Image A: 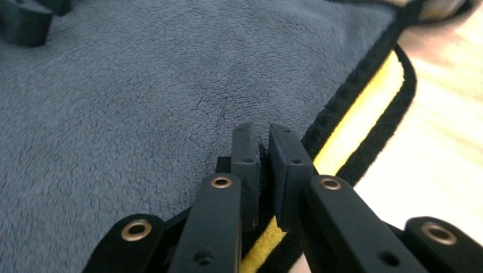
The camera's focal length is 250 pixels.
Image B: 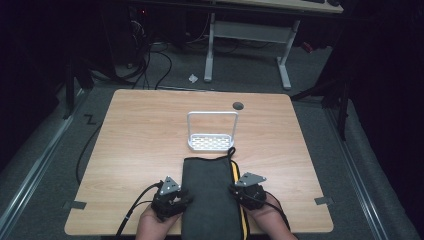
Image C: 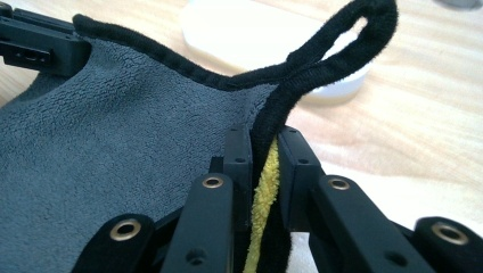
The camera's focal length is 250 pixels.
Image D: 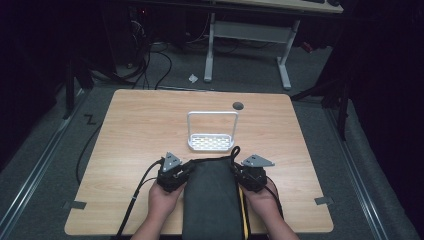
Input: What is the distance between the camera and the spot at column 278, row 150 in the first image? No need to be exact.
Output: ~3 inches
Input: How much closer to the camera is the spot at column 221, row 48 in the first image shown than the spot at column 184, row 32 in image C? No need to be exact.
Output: 3 inches
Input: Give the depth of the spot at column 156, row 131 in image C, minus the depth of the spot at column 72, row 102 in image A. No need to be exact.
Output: 1 inch
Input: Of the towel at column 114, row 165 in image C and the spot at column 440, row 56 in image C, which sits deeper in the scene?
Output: the spot at column 440, row 56 in image C
